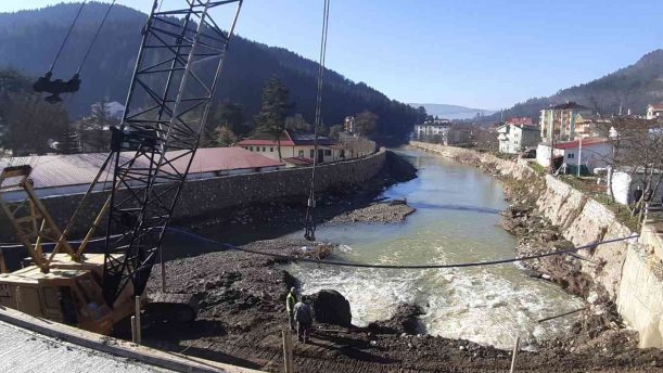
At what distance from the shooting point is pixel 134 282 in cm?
1043

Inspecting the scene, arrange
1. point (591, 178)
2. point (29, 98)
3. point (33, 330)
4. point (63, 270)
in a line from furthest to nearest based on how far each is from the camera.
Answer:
point (29, 98)
point (591, 178)
point (63, 270)
point (33, 330)

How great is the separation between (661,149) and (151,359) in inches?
694

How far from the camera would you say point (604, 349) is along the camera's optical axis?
30.7 feet

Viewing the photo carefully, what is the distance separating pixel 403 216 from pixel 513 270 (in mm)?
11079

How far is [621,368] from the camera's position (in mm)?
8053

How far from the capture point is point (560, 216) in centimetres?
2155

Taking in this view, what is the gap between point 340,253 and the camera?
19.3 metres

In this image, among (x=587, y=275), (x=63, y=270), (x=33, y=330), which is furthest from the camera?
(x=587, y=275)

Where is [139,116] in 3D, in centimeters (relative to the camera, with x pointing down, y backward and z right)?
(-174, -1162, -474)

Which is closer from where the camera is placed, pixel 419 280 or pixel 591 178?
pixel 419 280

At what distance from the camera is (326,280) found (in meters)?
15.4

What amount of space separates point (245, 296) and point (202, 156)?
1860cm

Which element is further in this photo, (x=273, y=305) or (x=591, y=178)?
(x=591, y=178)

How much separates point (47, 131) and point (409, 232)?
24607mm

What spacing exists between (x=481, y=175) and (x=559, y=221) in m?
31.8

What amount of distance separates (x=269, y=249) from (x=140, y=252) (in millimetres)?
8818

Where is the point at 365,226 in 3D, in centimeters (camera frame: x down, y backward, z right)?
(212, -2473, 182)

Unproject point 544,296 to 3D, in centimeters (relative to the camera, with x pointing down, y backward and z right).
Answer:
(331, -1366, 640)

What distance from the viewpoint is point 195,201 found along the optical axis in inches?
990

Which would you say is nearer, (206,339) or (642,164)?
(206,339)

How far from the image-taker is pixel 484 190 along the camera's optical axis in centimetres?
3906

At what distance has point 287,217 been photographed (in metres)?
26.7
